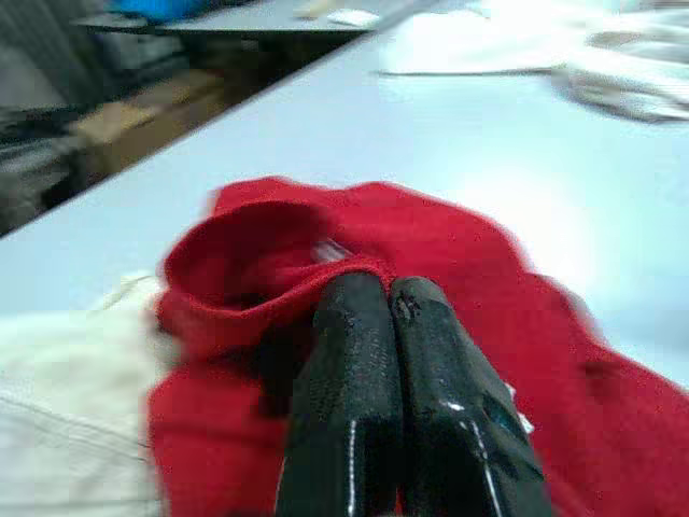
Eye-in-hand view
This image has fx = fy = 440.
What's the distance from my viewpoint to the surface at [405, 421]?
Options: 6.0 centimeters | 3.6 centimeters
6.0 centimeters

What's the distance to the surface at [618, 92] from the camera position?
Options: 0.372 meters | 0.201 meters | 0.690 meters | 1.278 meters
0.372 meters

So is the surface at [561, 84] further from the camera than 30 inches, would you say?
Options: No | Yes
No

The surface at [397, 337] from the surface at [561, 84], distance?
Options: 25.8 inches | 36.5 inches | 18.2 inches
18.2 inches

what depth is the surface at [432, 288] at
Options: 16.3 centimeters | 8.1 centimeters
8.1 centimeters

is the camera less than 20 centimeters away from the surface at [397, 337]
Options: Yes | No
Yes

